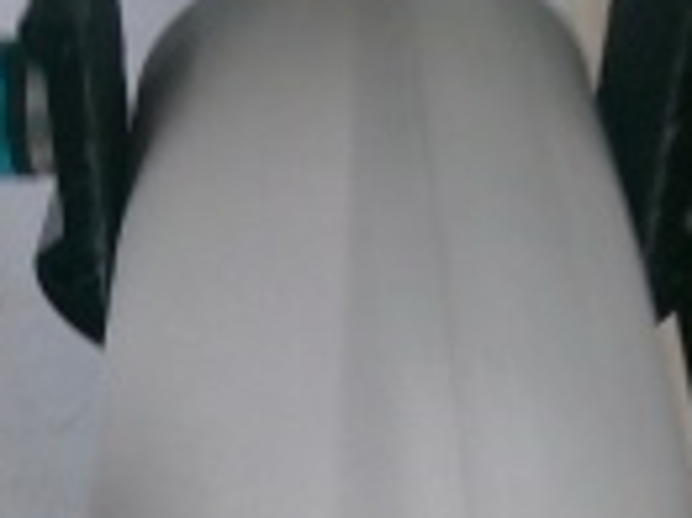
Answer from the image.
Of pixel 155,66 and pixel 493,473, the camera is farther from pixel 155,66.
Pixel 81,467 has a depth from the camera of 238 millimeters.
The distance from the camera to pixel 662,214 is 130 millimeters.
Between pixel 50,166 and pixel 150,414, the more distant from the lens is pixel 50,166.
